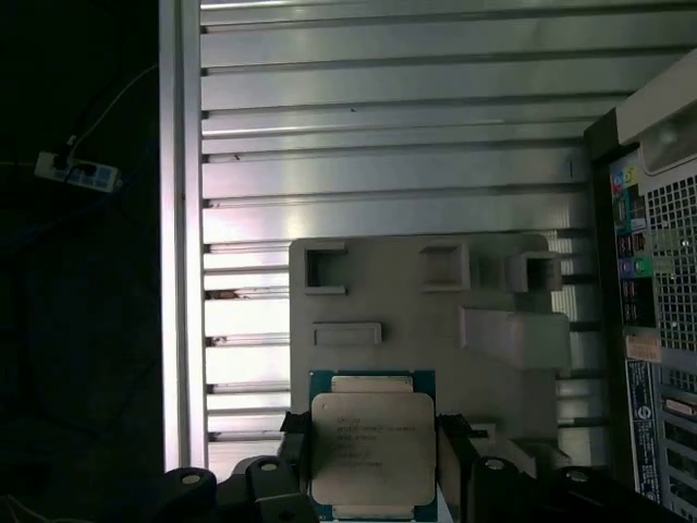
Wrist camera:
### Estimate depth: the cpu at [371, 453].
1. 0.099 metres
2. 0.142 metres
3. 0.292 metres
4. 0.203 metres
2. 0.142 metres

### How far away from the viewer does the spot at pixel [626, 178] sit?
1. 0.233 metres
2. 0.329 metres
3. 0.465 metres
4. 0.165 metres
2. 0.329 metres

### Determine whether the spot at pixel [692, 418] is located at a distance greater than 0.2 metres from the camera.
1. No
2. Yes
2. Yes

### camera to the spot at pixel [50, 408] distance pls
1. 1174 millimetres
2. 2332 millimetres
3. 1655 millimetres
1. 1174 millimetres

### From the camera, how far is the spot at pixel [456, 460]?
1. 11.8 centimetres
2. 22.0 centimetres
1. 11.8 centimetres

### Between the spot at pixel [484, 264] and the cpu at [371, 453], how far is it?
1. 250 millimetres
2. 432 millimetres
1. 250 millimetres

